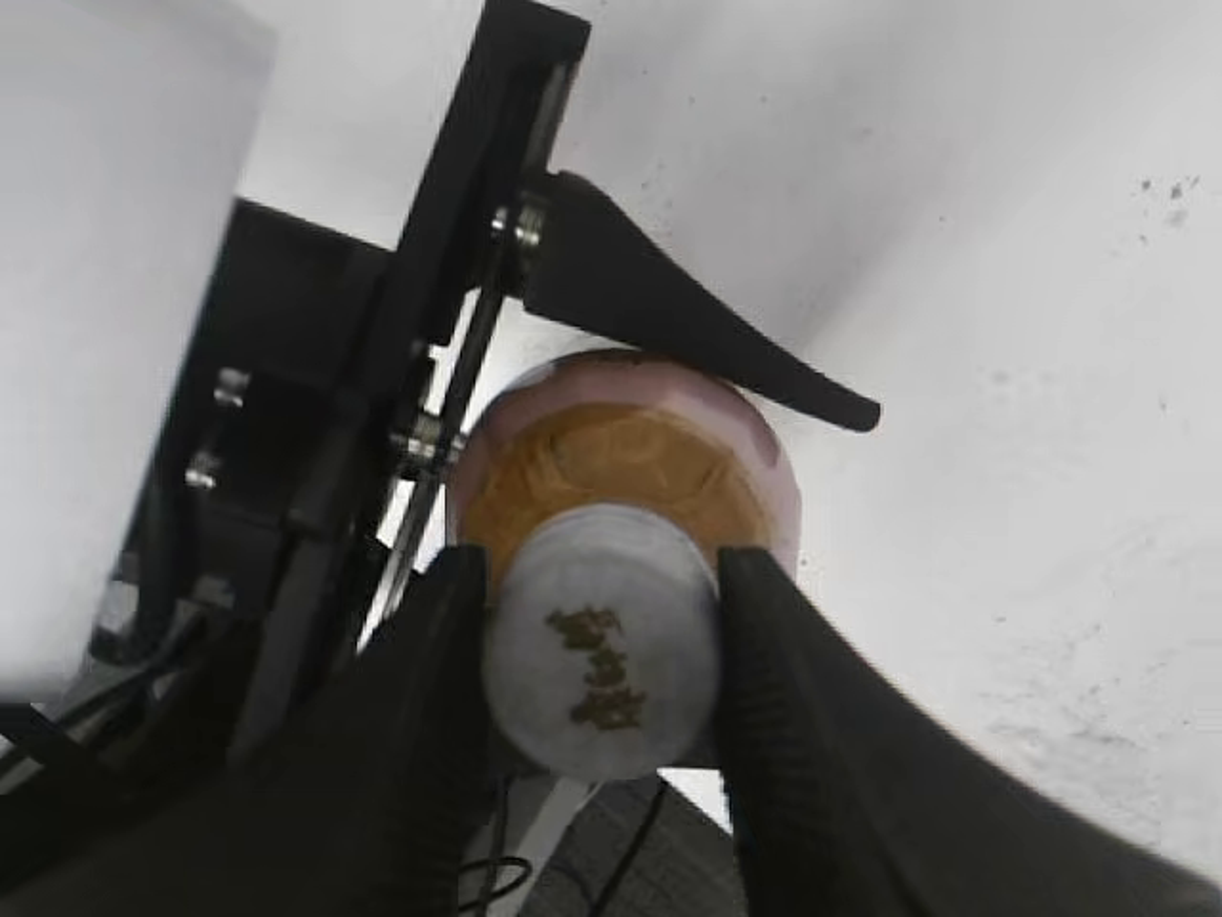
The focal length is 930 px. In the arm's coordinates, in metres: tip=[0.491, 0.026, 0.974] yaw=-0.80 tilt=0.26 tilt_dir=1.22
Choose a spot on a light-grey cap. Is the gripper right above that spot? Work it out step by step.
Light-grey cap: pixel (596, 644)
Going straight down, the gripper lands at: (606, 619)
Gap right in the image ≈ 0.001 m
Gap up in the image ≈ 0.004 m
Image right, in the arm's axes = (cos(yaw), sin(yaw)) = (cos(-0.80), sin(-0.80)) = (0.697, -0.717)
Image up, in the arm's axes = (-sin(yaw), cos(yaw)) = (0.717, 0.697)
Move = gap right * image right + gap up * image up = 0.001 * (0.697, -0.717) + 0.004 * (0.717, 0.697) = (0.004, 0.002) m
New position = tip + move = (0.491, 0.026) + (0.004, 0.002) = (0.495, 0.028) m
Length of the move = sqrt(0.004^2 + 0.002^2) = 0.004 m
Lined up (within 0.02 m)? 0.004 < 0.02, so yes
